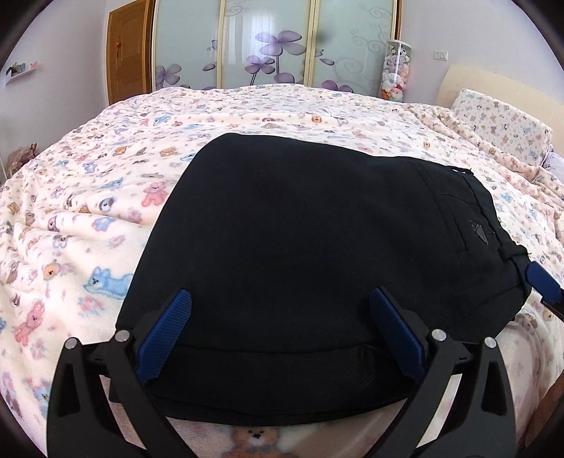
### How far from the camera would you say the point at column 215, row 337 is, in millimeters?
Estimated at 95 mm.

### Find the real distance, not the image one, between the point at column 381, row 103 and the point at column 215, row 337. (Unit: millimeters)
The distance is about 1165 mm.

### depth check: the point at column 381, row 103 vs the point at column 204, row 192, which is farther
It's the point at column 381, row 103.

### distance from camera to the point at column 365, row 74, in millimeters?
That's 1627 mm.

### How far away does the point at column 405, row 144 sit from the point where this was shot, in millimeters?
The depth is 413 mm.

